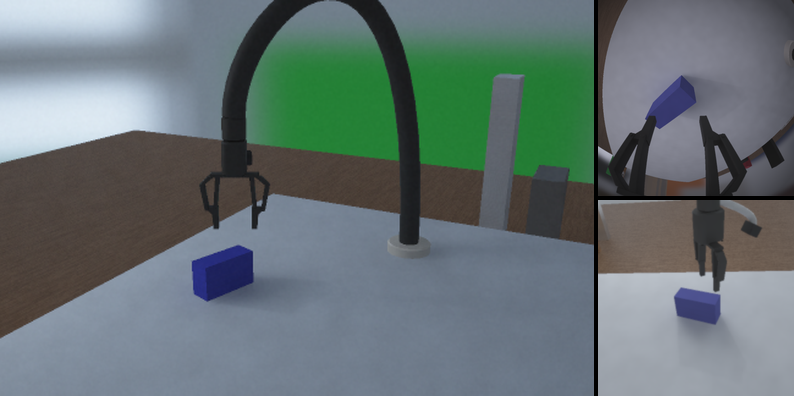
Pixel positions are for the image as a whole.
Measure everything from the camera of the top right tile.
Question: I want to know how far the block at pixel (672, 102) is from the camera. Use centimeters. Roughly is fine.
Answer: 16 cm

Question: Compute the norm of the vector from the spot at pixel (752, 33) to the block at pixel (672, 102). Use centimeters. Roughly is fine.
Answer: 24 cm

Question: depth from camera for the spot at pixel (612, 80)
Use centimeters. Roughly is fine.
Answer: 18 cm

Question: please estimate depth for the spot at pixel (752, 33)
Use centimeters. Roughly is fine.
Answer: 16 cm

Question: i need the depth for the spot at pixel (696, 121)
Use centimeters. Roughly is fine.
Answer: 28 cm

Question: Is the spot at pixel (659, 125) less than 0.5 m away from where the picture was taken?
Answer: yes

